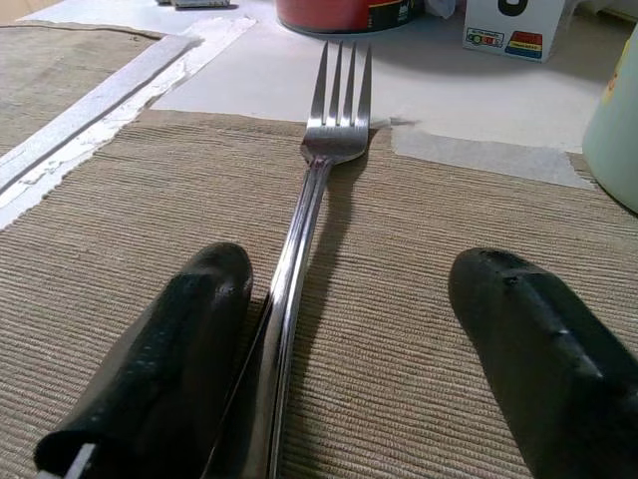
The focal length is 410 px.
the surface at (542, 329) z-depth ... 0.067 meters.
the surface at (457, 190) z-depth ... 0.135 meters.
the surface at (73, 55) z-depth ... 0.248 meters.
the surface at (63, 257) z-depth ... 0.124 meters.
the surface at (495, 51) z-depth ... 0.215 meters.
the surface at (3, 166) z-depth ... 0.165 meters.
